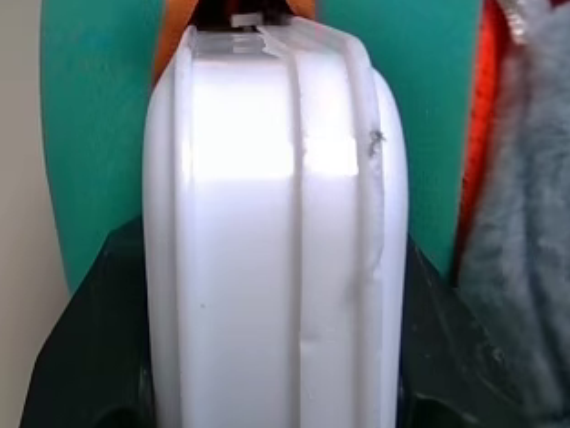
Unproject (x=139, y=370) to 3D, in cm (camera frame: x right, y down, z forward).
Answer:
(-1.6, 1.7, 7.9)

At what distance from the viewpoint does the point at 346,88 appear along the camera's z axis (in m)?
0.080

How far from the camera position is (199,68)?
79 millimetres

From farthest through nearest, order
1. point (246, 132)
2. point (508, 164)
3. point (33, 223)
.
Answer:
point (33, 223)
point (508, 164)
point (246, 132)

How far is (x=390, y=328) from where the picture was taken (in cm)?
8.1

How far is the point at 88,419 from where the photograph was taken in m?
0.072

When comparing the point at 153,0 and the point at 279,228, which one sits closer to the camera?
the point at 279,228

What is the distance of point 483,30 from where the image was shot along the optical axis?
0.122 m

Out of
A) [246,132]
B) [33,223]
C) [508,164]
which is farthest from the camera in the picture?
[33,223]

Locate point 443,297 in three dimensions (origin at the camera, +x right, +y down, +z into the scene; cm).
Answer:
(2.1, 1.1, 9.9)

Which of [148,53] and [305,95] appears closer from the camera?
[305,95]

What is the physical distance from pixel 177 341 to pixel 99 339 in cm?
1.1

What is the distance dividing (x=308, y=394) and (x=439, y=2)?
0.068m

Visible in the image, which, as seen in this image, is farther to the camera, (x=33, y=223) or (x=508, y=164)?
(x=33, y=223)

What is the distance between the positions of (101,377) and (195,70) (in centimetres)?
3.5

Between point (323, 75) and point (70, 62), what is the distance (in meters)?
0.079

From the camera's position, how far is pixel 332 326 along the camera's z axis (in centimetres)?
7.9

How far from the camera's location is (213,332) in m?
0.077

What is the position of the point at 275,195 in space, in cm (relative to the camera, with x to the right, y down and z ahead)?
(-0.1, -0.2, 7.6)

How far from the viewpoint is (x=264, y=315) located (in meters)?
0.078

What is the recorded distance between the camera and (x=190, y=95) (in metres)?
0.077

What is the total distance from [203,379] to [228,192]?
2.1cm
